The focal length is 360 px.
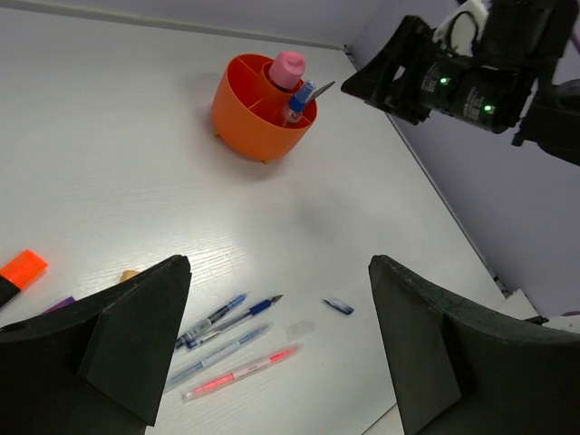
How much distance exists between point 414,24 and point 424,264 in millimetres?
413

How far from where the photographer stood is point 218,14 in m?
0.68

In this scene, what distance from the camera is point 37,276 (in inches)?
13.31

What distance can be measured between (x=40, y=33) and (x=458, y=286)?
0.78 meters

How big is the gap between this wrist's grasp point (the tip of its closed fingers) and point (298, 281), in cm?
35.1

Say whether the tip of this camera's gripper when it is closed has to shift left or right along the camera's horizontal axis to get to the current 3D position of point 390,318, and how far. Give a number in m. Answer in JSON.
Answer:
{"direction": "right", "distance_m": 0.039}

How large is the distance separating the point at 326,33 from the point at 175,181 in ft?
2.04

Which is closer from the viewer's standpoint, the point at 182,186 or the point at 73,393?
the point at 73,393

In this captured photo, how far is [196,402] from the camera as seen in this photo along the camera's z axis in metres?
0.36

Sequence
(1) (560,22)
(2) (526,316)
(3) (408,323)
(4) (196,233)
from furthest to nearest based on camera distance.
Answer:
(2) (526,316) > (4) (196,233) > (1) (560,22) > (3) (408,323)

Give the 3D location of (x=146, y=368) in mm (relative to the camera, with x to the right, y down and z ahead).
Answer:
(-44, 44, 105)

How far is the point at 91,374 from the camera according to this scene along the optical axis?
7.7cm

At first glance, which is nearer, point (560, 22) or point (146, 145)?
point (560, 22)

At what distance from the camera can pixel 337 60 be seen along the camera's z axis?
85.4 cm

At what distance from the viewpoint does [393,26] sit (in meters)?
0.85

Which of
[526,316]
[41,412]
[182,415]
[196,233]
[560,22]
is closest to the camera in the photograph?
[41,412]

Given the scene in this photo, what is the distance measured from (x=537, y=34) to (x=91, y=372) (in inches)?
15.09

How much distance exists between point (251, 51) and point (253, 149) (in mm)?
293

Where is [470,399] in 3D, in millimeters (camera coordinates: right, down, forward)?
(34, 34, 67)

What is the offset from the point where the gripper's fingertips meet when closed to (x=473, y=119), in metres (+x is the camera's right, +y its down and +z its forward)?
(0.184, -0.118, 0.196)

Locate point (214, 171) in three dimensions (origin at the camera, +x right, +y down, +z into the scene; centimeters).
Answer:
(-11.3, -7.3, 51.2)

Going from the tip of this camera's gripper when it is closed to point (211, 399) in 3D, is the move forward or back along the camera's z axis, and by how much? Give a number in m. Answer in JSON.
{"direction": "forward", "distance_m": 0.219}

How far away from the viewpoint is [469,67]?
0.34 m

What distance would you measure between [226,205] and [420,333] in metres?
0.43

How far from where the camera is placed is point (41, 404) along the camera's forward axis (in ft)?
0.21

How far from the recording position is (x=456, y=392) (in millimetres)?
72
